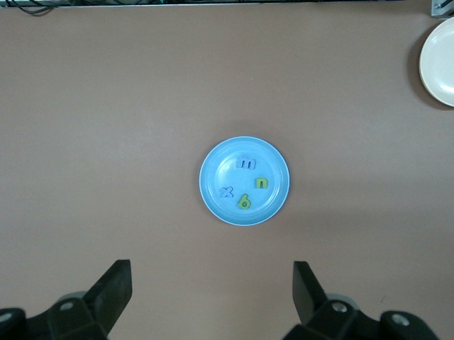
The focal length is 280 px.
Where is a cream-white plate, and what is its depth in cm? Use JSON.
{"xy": [437, 53], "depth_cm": 60.9}
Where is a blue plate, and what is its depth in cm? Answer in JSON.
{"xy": [245, 177], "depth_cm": 63.0}
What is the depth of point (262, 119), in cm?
63.0
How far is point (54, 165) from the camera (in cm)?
64.1
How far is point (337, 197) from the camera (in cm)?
63.5
